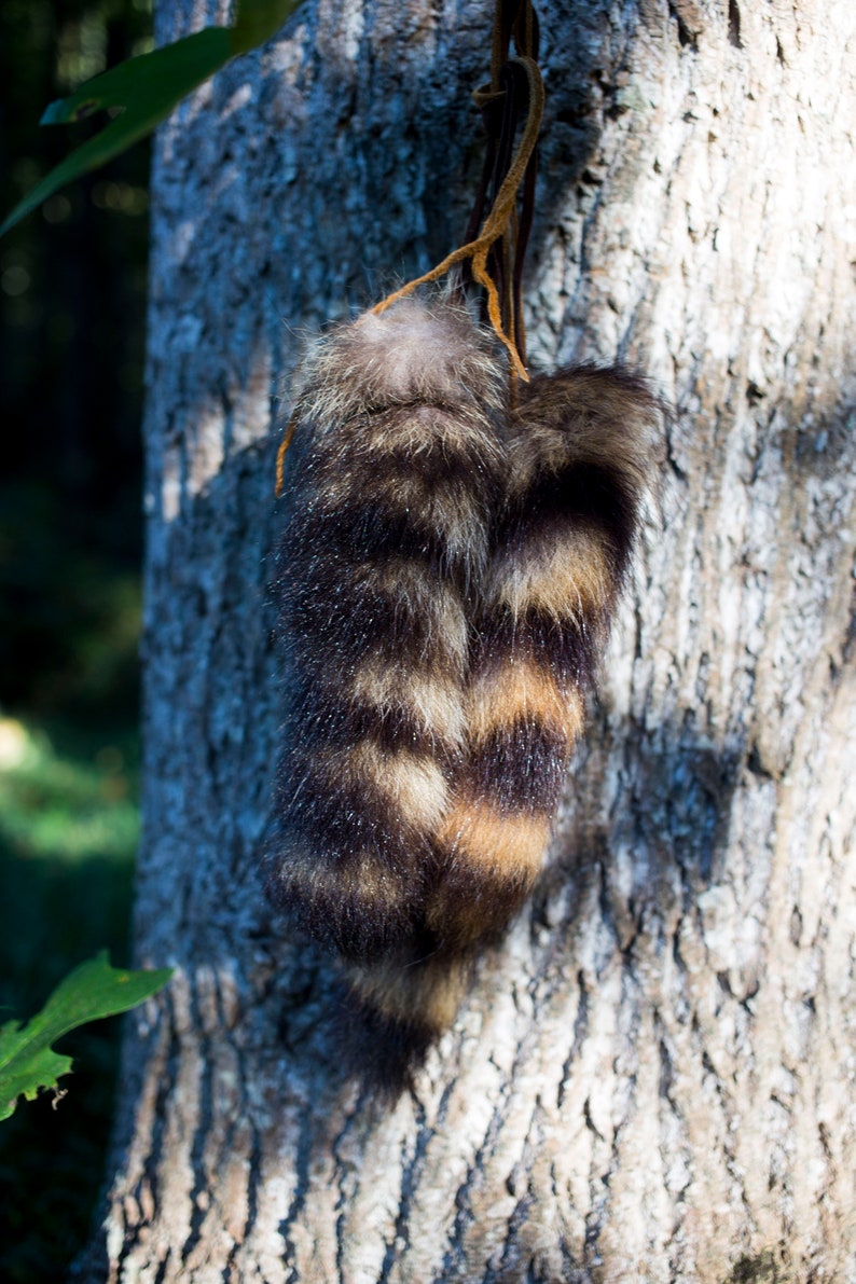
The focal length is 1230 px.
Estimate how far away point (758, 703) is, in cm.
54.0
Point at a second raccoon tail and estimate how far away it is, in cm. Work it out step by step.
Position in the image: (539, 633)
Opposite edges: (463, 952), (606, 371)
Apparent span = sqrt((606 - 463)^2 + (952 - 371)^2) = 598 px
Real span: about 22.1 cm
Distance = focal length * real span / apparent span = 1230 * 22.1 / 598 = 45.5 cm
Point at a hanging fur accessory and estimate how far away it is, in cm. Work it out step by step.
Position in the image: (380, 612)
Opposite edges: (344, 956), (411, 304)
Apparent span = sqrt((411 - 344)^2 + (956 - 304)^2) = 655 px
Real span: about 23.9 cm
Distance = focal length * real span / apparent span = 1230 * 23.9 / 655 = 44.9 cm
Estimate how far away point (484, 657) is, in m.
0.457
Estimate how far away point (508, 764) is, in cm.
45.4
